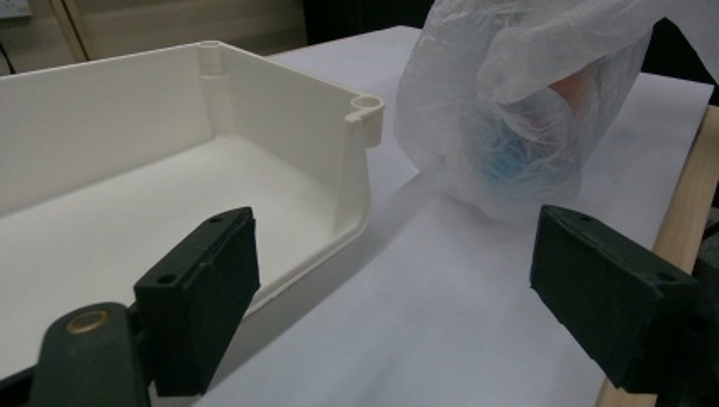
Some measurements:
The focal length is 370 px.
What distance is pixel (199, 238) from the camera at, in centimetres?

8.0 cm

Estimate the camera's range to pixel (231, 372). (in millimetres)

168 mm

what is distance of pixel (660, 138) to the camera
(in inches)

14.3 in

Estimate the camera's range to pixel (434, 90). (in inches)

7.5 in

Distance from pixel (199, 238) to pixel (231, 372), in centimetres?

11.5 cm

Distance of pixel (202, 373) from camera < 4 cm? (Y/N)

N

